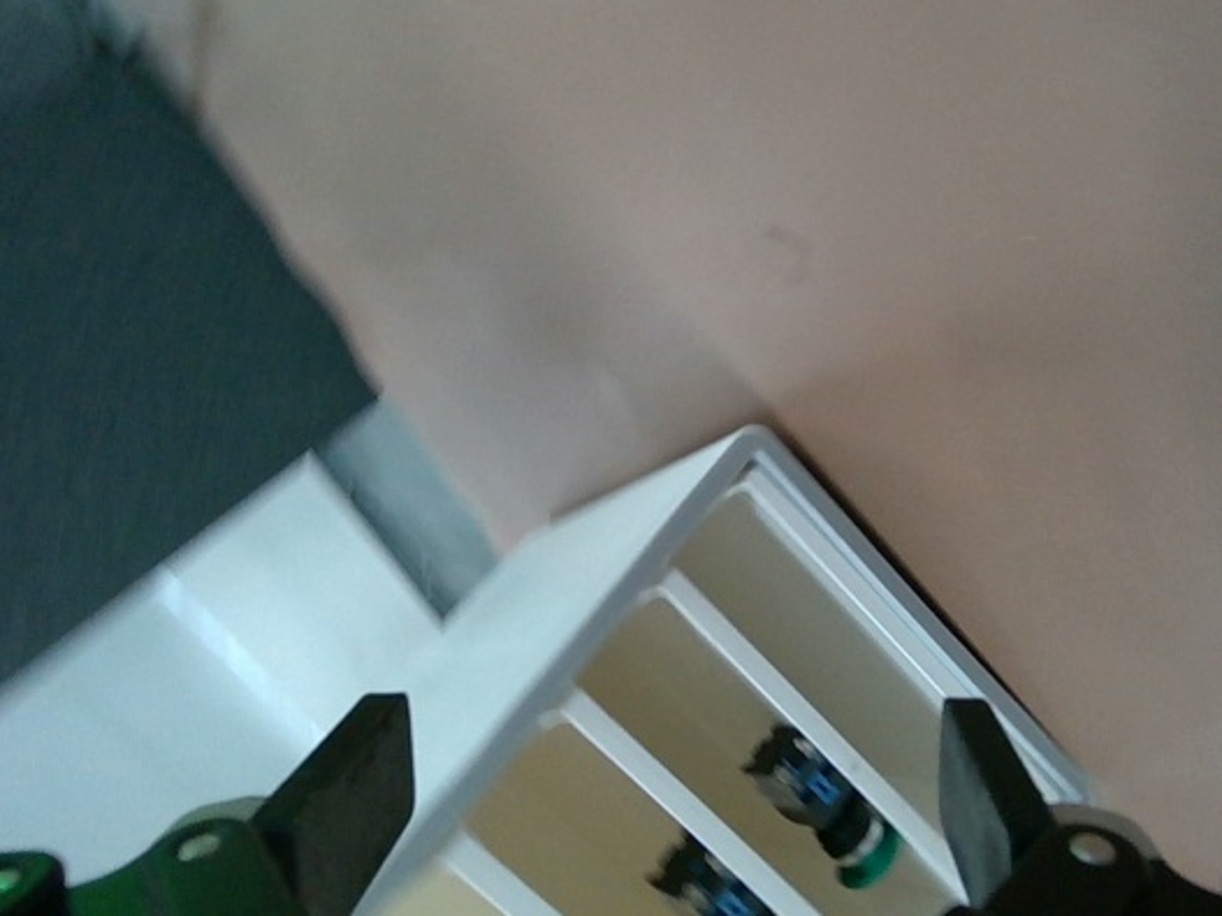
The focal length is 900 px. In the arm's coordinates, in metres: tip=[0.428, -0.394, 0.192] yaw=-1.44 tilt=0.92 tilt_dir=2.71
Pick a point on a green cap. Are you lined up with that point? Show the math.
Green cap: pixel (870, 868)
Going straight down, the gripper lands at: (1068, 212)
Offset right in the picture ≈ 0.023 m, after correcting for the viewing angle (in raw pixels, the point is left of the landing spot)
Offset up in the picture ≈ -0.300 m
Picture right, in the arm's axes = (cos(yaw), sin(yaw)) = (cos(-1.44), sin(-1.44)) = (0.130, -0.991)
Picture up, in the arm's axes = (-sin(yaw), cos(yaw)) = (0.991, 0.130)
Move = offset right × picture right + offset up × picture up = 0.023 × (0.130, -0.991) + (-0.300) × (0.991, 0.130) = (-0.294, -0.062) m
New position = tip + move = (0.428, -0.394) + (-0.294, -0.062) = (0.134, -0.456) m
Length of the move = √((-0.294)² + (-0.062)²) = 0.300 m
Lined up (within 0.02 m)? 0.300 ≥ 0.02, so no
